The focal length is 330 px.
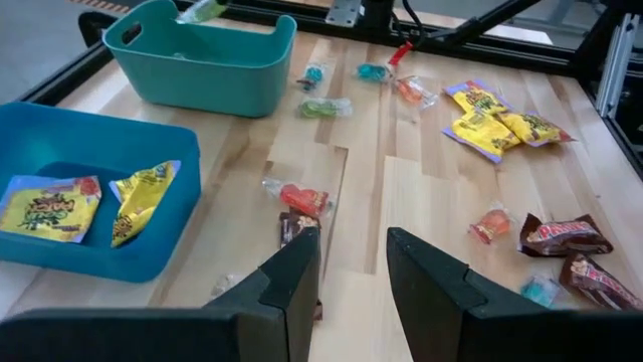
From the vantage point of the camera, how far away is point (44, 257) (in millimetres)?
234

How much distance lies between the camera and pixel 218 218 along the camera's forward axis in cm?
30.8

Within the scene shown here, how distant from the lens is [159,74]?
35.8 centimetres

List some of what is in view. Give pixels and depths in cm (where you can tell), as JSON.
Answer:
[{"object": "dark brown bar", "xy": [295, 231]}, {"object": "red twist sweet", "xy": [303, 198], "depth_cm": 31.9}]

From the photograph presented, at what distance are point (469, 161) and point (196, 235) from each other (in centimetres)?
31.6

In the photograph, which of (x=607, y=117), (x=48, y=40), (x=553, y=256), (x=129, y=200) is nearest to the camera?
(x=129, y=200)

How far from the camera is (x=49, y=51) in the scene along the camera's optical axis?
1.963 metres

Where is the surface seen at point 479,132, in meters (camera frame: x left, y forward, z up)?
(-0.199, 0.416, 0.067)

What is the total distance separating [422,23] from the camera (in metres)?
0.601

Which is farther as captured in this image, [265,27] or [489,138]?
[265,27]

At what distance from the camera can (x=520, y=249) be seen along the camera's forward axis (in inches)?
11.89

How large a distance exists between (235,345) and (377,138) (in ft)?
1.255

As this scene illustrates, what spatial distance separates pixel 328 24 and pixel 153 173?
1.328 feet

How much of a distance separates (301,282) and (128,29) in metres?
0.461

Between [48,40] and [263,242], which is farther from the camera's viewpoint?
[48,40]

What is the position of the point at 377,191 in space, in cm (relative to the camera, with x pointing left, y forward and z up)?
(-5.6, 34.7, -0.8)

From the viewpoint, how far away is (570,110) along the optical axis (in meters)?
0.488

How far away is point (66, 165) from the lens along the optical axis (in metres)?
0.326
